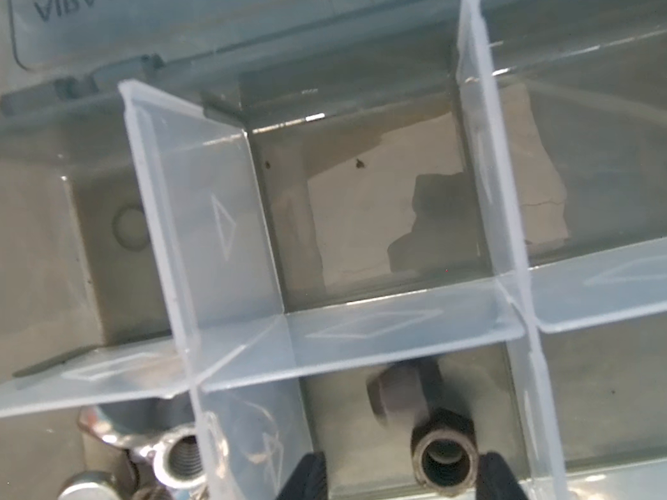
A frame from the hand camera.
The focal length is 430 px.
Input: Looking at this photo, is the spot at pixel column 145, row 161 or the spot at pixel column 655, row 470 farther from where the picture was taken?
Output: The spot at pixel column 655, row 470.
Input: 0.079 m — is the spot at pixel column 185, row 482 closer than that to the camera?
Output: No.
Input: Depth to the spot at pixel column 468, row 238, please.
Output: 0.135 m.
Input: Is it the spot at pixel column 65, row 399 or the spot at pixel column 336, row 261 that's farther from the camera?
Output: The spot at pixel column 336, row 261.
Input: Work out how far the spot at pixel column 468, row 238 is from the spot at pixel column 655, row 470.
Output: 0.089 m.
